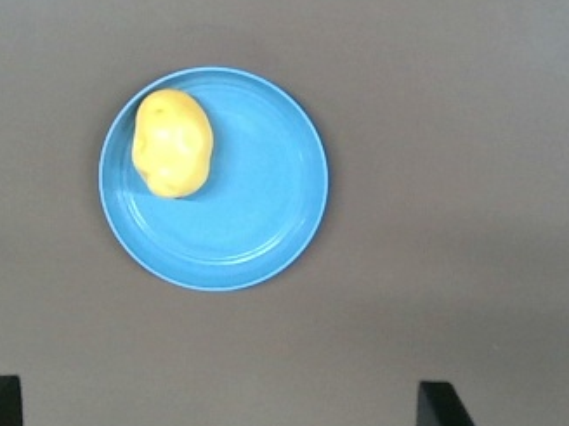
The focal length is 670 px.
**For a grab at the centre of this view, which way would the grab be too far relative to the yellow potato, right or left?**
Right.

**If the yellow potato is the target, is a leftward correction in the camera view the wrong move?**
No.

